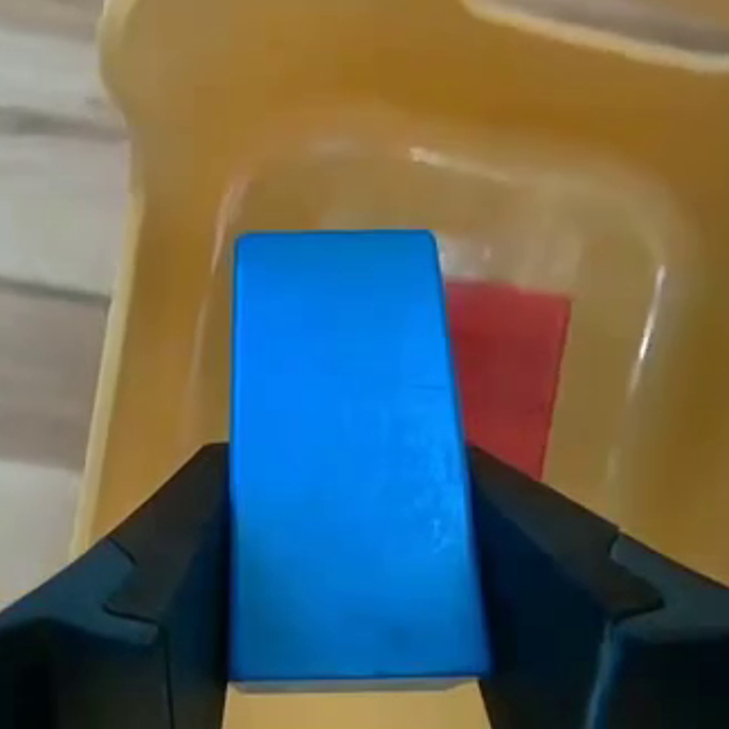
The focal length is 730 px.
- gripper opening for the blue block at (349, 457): 2.9 cm
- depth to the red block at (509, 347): 16.1 cm
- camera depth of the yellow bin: 15.4 cm
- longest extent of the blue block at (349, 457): 5.9 cm
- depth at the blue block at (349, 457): 9.0 cm
